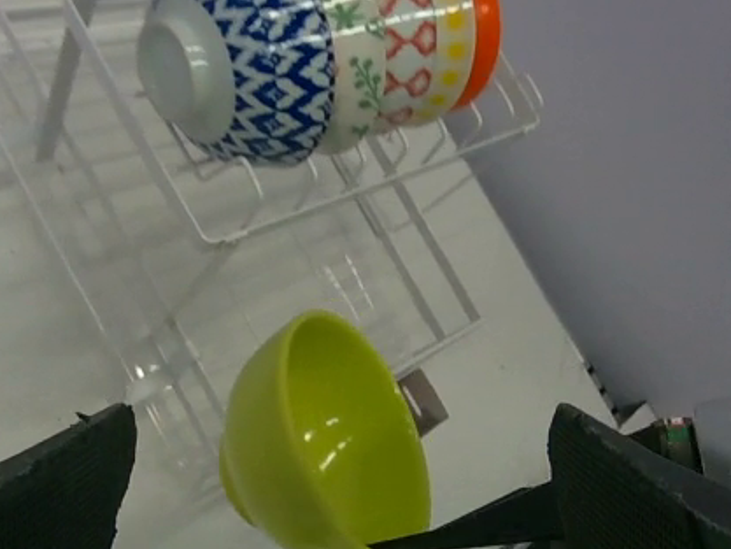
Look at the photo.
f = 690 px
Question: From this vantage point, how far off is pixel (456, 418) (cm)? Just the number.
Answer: 70.0

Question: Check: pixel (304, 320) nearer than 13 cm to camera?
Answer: no

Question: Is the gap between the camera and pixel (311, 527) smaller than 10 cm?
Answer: no

